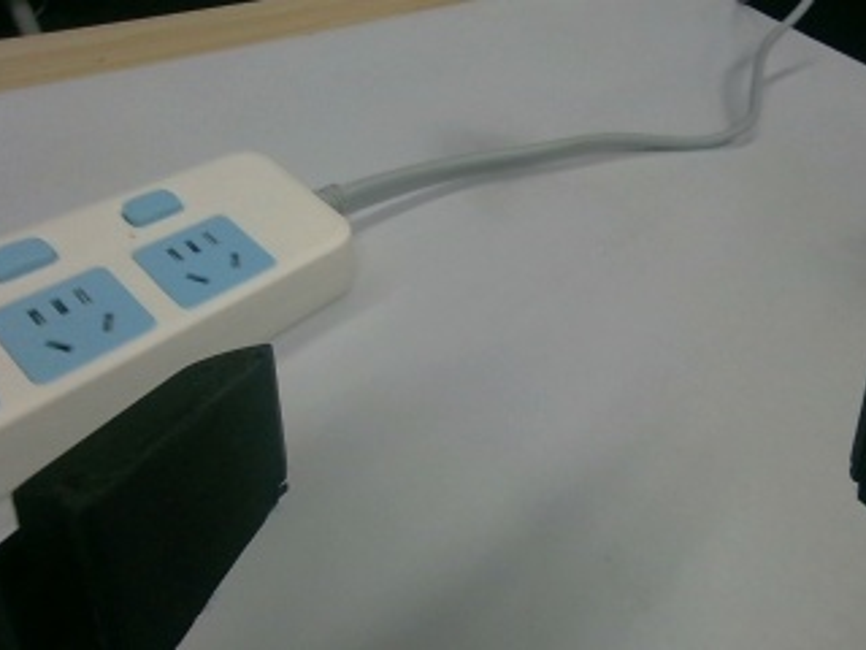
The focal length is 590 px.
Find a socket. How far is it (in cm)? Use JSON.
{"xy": [209, 258], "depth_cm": 19.7}
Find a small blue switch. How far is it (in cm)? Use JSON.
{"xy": [23, 255], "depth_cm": 18.4}
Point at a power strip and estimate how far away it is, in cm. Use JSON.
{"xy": [161, 277], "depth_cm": 18.8}
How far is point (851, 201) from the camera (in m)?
0.35
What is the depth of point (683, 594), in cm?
18.2
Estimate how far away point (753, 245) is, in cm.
30.5
